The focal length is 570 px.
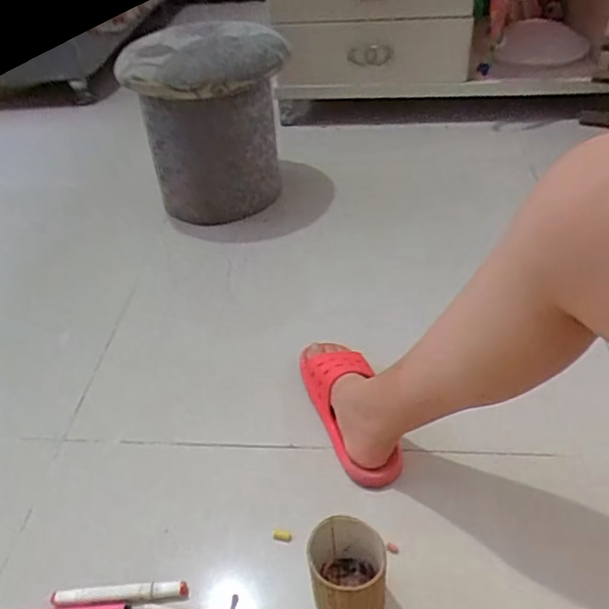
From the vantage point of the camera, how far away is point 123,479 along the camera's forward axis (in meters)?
0.772

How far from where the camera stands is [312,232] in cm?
124.2

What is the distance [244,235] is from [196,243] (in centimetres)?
11.9

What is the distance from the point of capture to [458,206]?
1.479 meters

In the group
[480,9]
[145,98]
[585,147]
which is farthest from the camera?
[480,9]

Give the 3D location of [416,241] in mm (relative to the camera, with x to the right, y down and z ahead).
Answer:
(288, -162, 1473)

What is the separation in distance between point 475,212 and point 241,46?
746 mm

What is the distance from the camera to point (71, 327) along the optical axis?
1.011m

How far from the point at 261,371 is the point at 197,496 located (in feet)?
0.845

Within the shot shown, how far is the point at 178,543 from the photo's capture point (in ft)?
2.332

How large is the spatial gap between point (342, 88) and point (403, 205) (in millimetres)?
422

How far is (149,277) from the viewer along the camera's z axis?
110.3 cm

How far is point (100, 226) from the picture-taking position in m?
1.396

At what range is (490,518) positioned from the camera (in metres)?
0.703

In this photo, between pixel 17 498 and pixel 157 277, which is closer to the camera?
pixel 17 498

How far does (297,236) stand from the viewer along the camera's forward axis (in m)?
1.215

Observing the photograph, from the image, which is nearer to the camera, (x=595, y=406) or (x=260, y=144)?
(x=595, y=406)

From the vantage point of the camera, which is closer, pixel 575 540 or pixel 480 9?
pixel 575 540

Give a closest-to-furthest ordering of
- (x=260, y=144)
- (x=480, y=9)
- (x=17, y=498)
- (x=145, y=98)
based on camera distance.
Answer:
1. (x=17, y=498)
2. (x=145, y=98)
3. (x=260, y=144)
4. (x=480, y=9)

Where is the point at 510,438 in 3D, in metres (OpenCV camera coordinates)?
(0.284, 0.185, 0.788)

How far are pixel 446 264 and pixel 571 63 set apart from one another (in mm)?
744

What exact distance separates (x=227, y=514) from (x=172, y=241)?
24.51 inches

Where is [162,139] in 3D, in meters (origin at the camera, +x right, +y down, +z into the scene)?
(-0.279, -0.325, 1.127)
